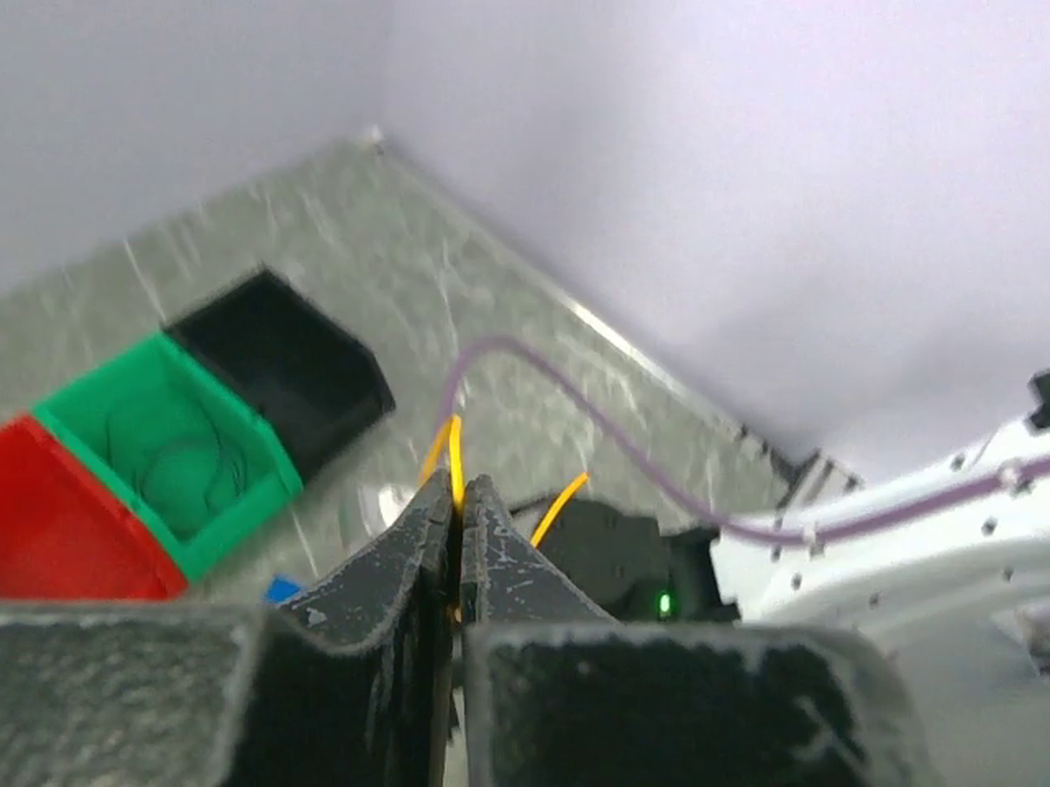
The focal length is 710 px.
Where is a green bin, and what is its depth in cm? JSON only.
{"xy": [184, 451], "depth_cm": 63.9}
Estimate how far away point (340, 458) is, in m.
0.678
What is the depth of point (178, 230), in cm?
78.8
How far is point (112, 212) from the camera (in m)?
0.731
